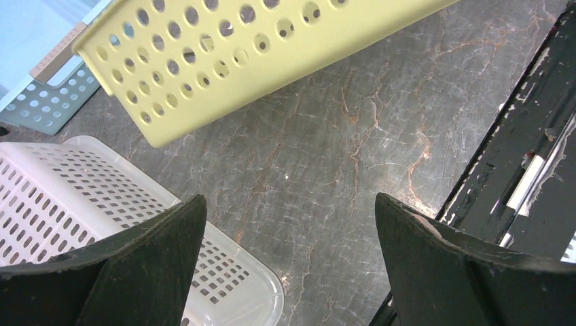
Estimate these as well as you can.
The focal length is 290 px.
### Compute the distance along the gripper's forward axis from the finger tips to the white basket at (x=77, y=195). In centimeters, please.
6.4 cm

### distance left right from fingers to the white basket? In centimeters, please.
left by 19.0 cm

